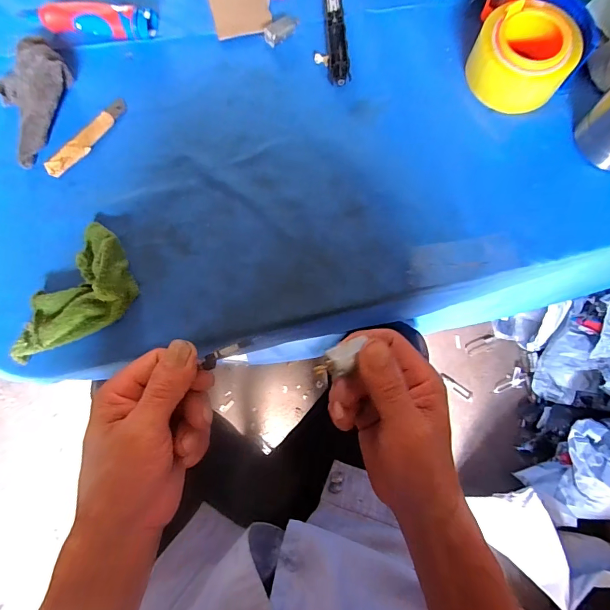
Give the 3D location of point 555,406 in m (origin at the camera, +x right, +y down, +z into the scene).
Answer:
(0.605, 0.245, 0.911)

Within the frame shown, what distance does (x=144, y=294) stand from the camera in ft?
1.25

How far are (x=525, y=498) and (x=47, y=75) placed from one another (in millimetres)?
1029

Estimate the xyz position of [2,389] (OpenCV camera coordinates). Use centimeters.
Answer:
(-77.2, 21.7, 97.0)

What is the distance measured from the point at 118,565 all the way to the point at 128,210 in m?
0.32

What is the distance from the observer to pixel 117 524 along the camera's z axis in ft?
0.74

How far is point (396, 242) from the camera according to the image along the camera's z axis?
390 millimetres

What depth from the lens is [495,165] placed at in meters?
0.42

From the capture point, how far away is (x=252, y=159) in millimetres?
424

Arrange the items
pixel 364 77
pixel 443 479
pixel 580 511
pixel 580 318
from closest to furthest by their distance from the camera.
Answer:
pixel 443 479 → pixel 364 77 → pixel 580 511 → pixel 580 318

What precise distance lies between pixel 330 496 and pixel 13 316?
0.38m

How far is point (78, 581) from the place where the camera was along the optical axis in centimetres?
22.4

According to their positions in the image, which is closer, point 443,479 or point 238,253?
point 443,479

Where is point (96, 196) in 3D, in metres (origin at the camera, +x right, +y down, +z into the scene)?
(-0.222, -0.115, 0.411)

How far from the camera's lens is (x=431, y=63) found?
0.45 meters

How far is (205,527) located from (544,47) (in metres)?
0.63

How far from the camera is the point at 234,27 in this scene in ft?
1.53

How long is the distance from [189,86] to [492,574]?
1.779 feet

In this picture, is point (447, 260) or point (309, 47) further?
point (309, 47)

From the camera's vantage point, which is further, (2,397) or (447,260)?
(2,397)

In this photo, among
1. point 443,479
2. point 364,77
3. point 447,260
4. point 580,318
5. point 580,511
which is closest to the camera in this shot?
point 443,479

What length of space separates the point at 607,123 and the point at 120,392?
0.51m

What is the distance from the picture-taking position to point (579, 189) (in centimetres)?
41.1
